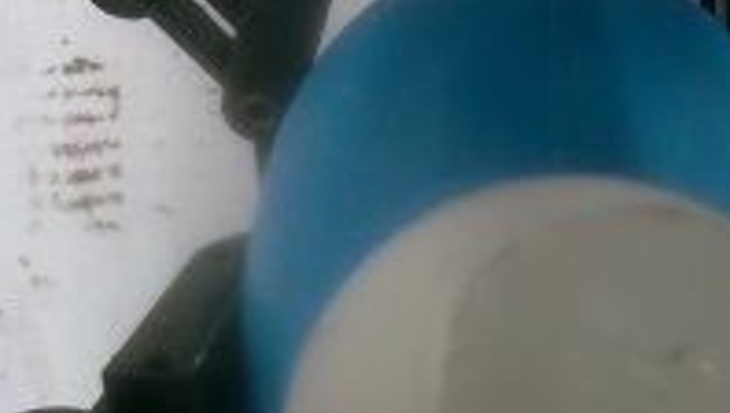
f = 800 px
The range from the camera to the spot at pixel [38, 86] is 13.6in.
A string stretched from the spot at pixel [38, 86] to the spot at pixel [79, 204] would measure 2.0in.
The z-distance from the camera to the spot at pixel [16, 252] is 13.7in.
As the crow flies, the spot at pixel [193, 245] to the spot at pixel [16, 252] is 3.0in.
The actual distance between the spot at pixel [16, 230] and the spot at pixel [333, 5] is close to 6.4in.
The spot at pixel [79, 204] appears at a camera distance of 13.6in.
Looking through the camera, the spot at pixel [193, 245] is about 13.4in away.
